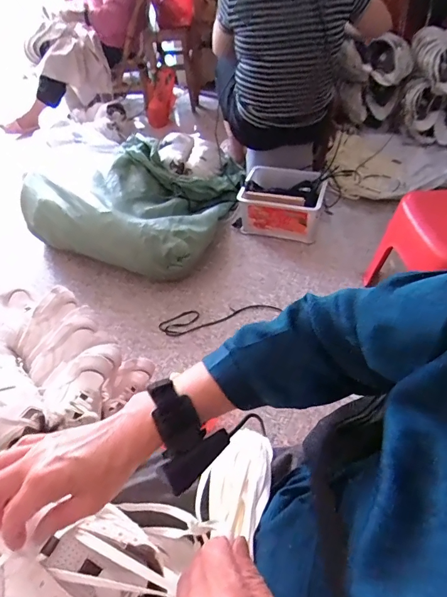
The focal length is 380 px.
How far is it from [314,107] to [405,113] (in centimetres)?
49.0

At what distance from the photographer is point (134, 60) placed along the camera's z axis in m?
2.17

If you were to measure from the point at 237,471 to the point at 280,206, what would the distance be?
103.2cm

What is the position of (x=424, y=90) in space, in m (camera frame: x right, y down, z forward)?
(0.848, -0.875, 1.621)

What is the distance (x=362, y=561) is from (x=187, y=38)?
2567mm

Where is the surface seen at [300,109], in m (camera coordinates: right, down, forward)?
(0.288, -0.709, 1.441)

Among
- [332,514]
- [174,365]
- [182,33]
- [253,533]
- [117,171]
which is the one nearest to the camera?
[332,514]

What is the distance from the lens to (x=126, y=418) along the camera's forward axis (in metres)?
0.33

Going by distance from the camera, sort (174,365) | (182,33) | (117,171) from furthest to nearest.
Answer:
(182,33), (117,171), (174,365)

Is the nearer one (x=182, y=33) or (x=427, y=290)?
(x=427, y=290)

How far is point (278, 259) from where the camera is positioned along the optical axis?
1.35 meters

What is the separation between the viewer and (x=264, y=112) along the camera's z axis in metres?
1.37

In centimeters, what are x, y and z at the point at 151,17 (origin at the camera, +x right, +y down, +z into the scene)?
(-40.9, -160.0, 219.0)

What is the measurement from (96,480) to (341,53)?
1.52 metres

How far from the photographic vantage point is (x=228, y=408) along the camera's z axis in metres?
0.35

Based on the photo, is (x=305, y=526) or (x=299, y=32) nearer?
(x=305, y=526)

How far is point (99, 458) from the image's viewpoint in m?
0.31

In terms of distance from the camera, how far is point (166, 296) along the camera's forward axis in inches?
49.12

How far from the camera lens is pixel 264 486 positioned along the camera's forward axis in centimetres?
42.7

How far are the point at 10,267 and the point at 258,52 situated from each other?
1.13m

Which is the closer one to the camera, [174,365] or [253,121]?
[174,365]

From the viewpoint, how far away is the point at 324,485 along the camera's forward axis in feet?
1.21

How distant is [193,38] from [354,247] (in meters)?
1.73
